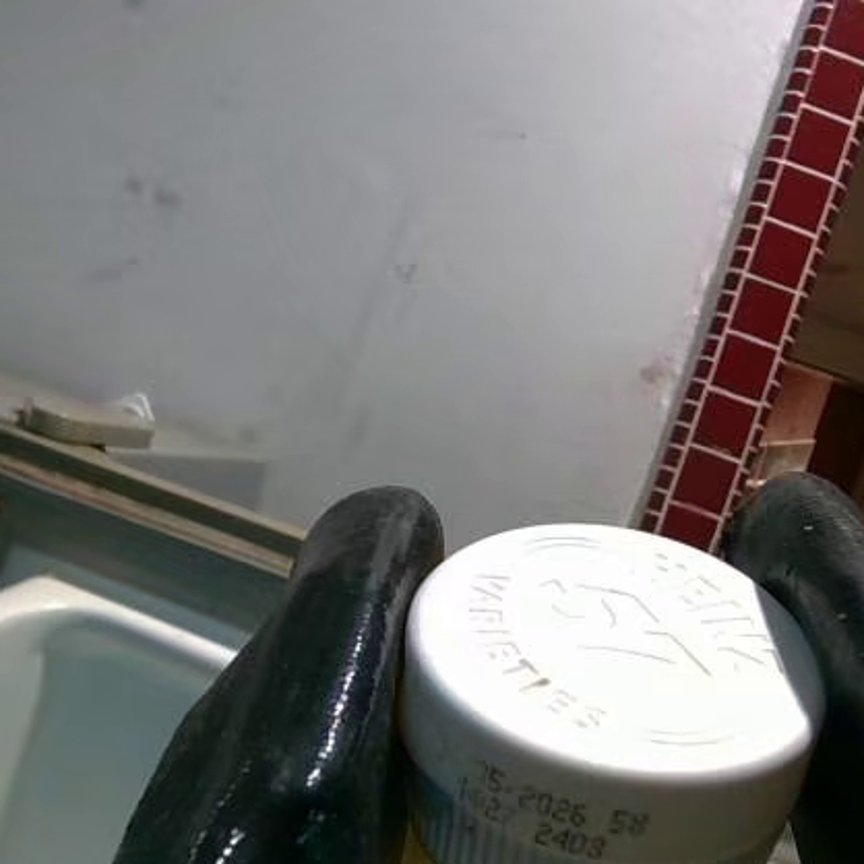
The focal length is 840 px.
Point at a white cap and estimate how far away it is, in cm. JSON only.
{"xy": [612, 701], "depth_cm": 6.4}
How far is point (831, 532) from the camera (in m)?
0.078
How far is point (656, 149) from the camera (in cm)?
77.4
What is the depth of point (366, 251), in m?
0.800
